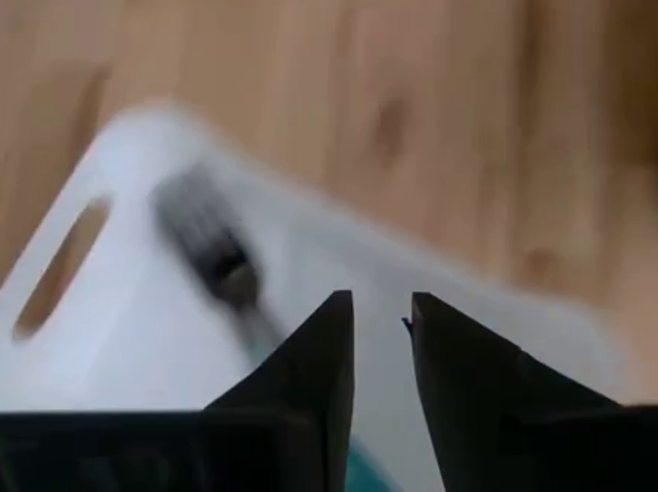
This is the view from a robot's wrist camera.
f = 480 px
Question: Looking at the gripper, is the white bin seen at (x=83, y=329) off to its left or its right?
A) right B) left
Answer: B

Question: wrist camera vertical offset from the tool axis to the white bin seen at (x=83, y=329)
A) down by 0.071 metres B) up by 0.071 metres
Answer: A

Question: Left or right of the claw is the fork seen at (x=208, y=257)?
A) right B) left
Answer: B

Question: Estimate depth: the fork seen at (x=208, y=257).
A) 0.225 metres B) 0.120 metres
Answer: A

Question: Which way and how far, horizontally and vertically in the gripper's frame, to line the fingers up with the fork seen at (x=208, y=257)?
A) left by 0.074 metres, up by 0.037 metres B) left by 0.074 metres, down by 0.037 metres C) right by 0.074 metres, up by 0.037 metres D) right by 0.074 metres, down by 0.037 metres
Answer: B

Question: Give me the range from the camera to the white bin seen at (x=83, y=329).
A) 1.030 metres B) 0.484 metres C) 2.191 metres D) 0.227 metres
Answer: D

